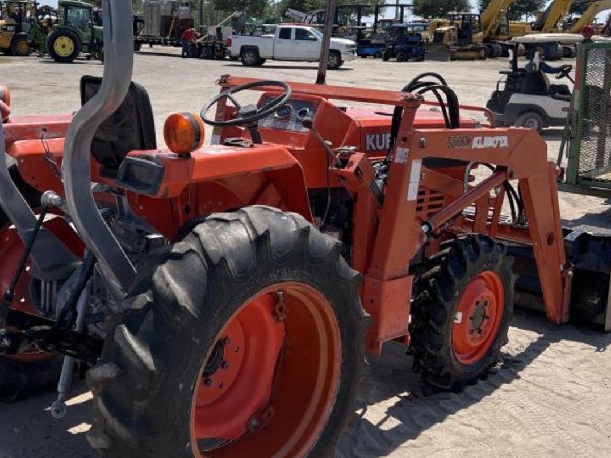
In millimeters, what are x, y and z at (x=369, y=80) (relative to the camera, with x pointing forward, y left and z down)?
(27690, -2040, -4800)

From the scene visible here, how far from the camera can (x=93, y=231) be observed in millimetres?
2817

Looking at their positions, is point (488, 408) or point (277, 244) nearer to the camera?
point (277, 244)

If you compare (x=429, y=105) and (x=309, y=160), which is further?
(x=429, y=105)

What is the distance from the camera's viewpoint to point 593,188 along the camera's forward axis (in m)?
9.80

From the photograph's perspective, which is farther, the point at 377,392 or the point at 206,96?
the point at 206,96

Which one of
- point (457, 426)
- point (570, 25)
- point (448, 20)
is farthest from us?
point (448, 20)

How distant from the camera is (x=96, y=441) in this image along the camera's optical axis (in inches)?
105

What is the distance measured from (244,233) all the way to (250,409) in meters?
0.95

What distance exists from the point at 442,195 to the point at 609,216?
5660 millimetres

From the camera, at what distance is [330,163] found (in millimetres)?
4181

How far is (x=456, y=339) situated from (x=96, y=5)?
41.1 metres

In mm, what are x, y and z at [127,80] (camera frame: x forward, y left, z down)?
(2424, 515, -429)

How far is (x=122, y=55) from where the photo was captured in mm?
2399

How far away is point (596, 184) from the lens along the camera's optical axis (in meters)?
9.81

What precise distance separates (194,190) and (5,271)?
3.46ft

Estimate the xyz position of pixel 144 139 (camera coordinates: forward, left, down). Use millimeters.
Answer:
(3346, 640, -356)

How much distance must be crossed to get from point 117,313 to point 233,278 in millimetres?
400

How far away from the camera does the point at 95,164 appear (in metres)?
3.61

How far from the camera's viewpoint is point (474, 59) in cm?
4010

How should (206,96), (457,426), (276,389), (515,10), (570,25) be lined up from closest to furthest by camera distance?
(276,389) < (457,426) < (206,96) < (570,25) < (515,10)

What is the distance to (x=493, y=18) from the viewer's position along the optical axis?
113 feet

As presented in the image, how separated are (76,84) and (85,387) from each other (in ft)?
61.0
